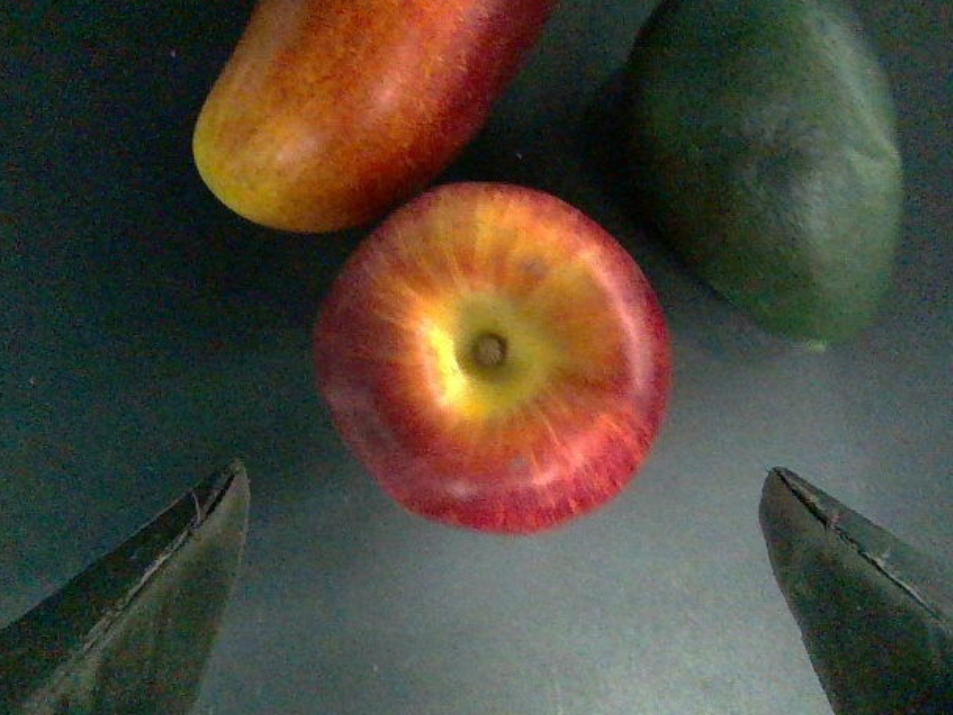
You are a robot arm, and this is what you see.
If you trim the photo inward from its right edge, which gets cut off first, the dark green fruit located at column 767, row 143 or the mango?
[A] the mango [B] the dark green fruit
Answer: B
Horizontally speaking, is the dark green fruit located at column 767, row 143 between the mango and the right edge of the image?
[A] no [B] yes
Answer: B
